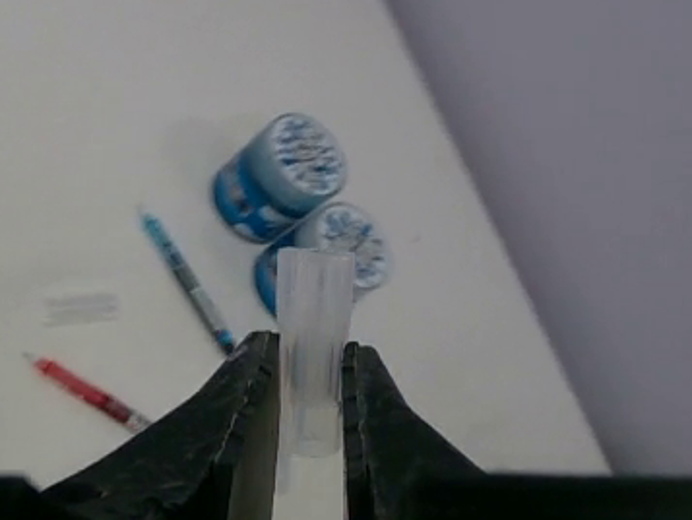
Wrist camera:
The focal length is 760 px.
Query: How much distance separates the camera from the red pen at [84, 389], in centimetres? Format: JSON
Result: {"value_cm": 40.1}
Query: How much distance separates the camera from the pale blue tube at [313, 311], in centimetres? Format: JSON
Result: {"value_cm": 15.0}
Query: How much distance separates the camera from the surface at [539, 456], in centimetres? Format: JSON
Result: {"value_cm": 64.3}
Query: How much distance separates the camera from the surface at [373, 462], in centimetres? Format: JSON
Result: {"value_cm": 8.6}
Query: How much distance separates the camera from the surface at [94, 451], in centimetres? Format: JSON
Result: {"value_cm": 39.5}
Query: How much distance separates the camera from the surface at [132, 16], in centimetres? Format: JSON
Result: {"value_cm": 54.6}
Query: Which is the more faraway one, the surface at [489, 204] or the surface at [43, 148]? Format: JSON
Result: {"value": "surface at [489, 204]"}
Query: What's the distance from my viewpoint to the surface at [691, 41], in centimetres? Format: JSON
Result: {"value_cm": 64.4}
